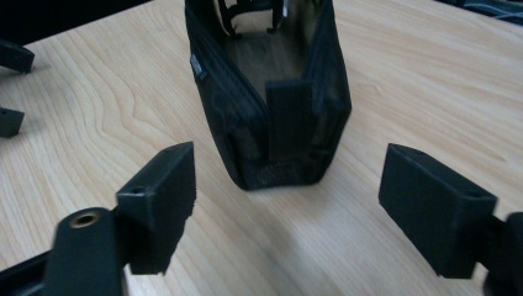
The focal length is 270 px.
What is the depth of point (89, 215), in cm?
6.5
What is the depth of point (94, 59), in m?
0.276
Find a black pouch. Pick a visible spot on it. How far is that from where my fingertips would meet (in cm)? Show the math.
Where the fingertips would meet: at (282, 163), depth ~ 11.2 cm
Black pouch: at (268, 63), depth ~ 24.5 cm
Ahead = object depth - fingertip depth = 24.5 - 11.2 = 13.3 cm
Right of the fingertips ~ -0.2 cm
Down from the fingertips ~ -8.4 cm
Straight-line distance = sqrt(ahead**2 + right**2 + down**2) = sqrt(13.3**2 + (-0.2)**2 + (-8.4)**2) = 15.7 cm
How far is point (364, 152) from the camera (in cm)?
18.5
